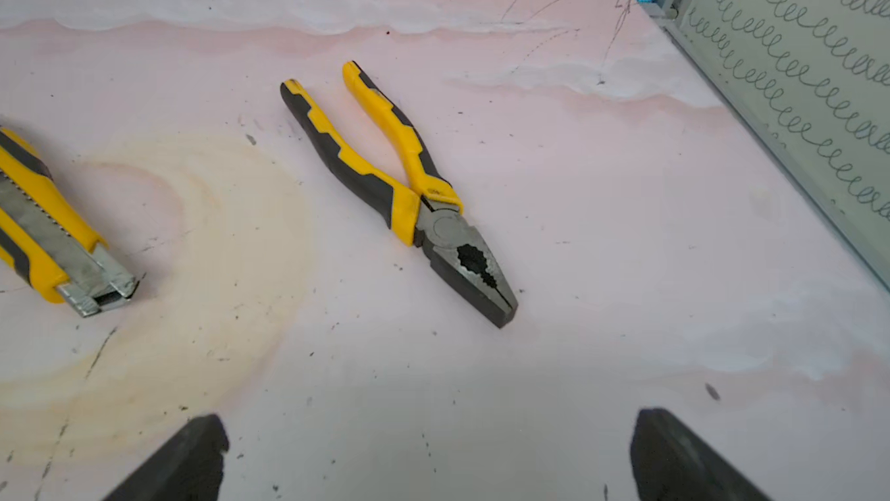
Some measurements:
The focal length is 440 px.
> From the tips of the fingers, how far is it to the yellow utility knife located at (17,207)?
Estimated at 20.5 centimeters.
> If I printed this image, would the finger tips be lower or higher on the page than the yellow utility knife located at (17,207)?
In the image, the finger tips appear lower than the yellow utility knife located at (17,207).
